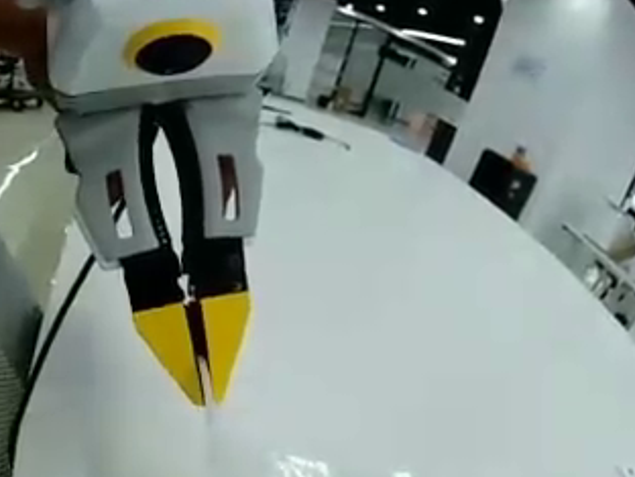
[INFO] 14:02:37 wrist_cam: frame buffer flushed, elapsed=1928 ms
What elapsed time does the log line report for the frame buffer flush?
1928 ms
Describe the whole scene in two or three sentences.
A grey and white gripper with yellow-tipped jaws points down over a large, glossy white surface. Behind it is an indoor space with pale walls, ceiling lights and some blurry equipment. The view looks tilted and curved, as if through a wide-angle lens.
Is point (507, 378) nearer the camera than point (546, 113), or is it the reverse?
point (507, 378)
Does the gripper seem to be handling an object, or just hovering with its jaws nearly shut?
Just hovering, nearly shut
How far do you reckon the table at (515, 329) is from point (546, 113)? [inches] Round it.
approx. 101 inches
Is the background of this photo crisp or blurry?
Somewhat blurry
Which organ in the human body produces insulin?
The pancreas
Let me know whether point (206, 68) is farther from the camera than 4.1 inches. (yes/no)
yes
